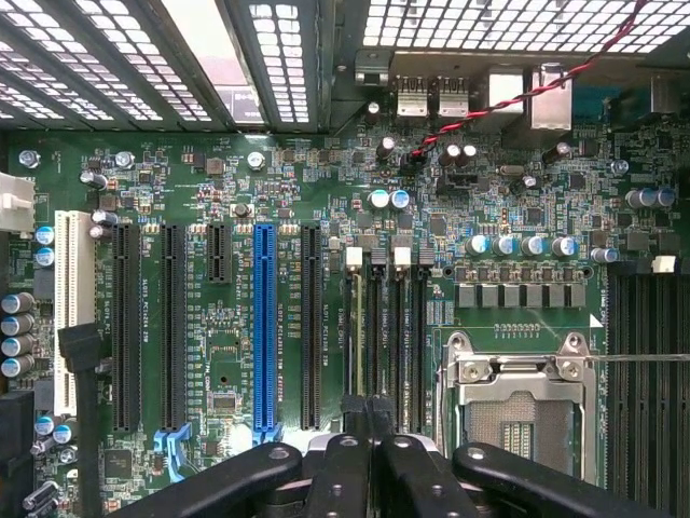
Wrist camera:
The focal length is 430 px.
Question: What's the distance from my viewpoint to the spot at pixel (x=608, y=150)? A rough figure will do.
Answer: approx. 20 centimetres

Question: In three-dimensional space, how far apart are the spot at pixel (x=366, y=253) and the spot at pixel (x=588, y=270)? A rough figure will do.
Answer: approx. 11 centimetres

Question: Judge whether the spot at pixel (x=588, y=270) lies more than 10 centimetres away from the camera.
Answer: yes

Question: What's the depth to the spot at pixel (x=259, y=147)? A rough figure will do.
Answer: approx. 19 centimetres

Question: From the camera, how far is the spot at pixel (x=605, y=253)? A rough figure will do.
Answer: approx. 19 centimetres

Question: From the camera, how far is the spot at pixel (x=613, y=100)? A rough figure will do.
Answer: approx. 20 centimetres

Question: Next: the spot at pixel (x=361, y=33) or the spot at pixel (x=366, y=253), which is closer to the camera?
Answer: the spot at pixel (x=361, y=33)

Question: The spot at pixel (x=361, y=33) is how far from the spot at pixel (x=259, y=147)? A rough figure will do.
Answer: approx. 7 centimetres

